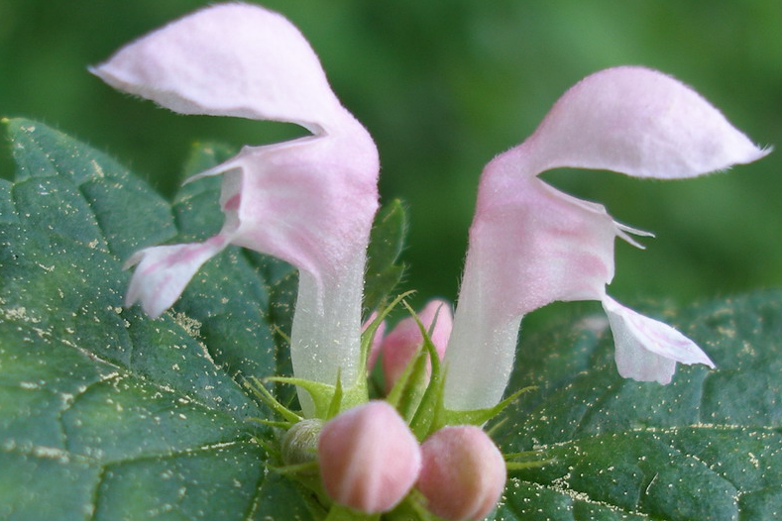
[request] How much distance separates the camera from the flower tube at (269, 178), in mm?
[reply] Estimated at 109 mm.
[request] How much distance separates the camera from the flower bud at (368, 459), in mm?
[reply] Estimated at 98 mm.
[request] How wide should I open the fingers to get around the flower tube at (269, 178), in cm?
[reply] Looks like 1.5 cm.
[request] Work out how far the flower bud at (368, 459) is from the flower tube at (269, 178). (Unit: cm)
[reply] Around 2.0 cm.
